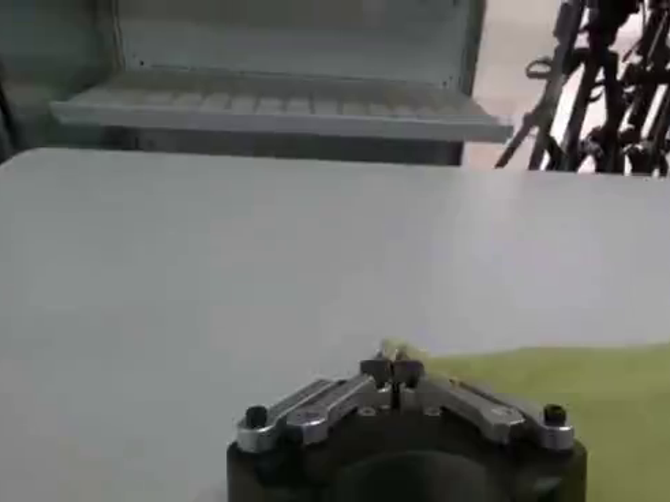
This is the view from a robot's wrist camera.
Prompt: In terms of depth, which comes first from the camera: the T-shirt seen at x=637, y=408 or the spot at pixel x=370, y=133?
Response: The T-shirt seen at x=637, y=408

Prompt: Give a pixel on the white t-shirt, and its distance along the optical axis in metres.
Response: No white t-shirt in this image

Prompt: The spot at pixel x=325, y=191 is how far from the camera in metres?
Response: 0.430 m

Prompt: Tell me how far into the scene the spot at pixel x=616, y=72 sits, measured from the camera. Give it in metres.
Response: 0.990 m

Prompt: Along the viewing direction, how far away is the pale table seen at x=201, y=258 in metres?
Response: 0.317 m

